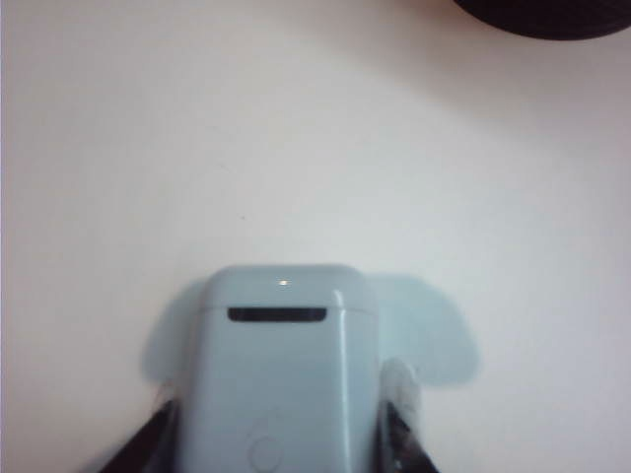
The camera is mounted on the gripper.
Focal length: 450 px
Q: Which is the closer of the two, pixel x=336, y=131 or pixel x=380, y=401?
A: Pixel x=380, y=401 is closest.
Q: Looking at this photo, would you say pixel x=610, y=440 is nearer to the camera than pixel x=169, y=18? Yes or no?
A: yes
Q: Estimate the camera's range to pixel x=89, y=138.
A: Pixel x=89, y=138 sits about 14.9 centimeters away.
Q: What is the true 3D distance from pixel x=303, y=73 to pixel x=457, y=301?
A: roughly 9.3 centimeters
